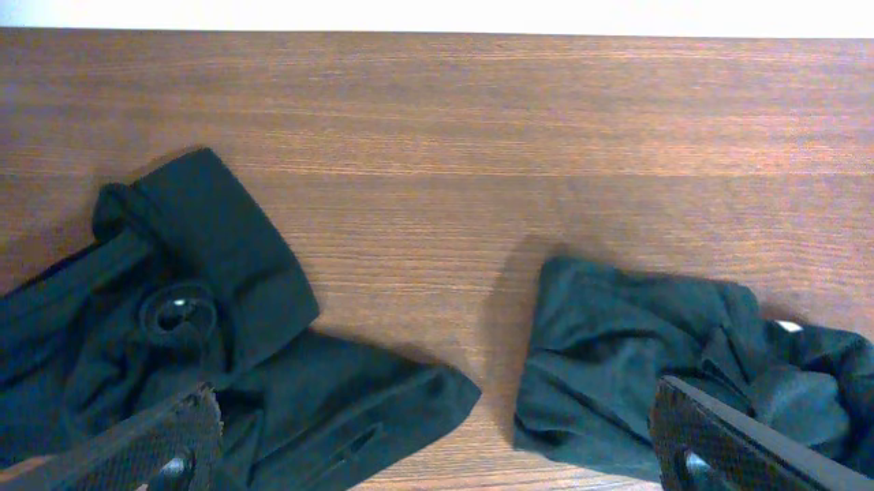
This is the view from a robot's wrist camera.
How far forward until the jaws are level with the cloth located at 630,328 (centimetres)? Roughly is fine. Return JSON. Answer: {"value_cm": 21}
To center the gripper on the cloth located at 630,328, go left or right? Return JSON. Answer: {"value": "right"}
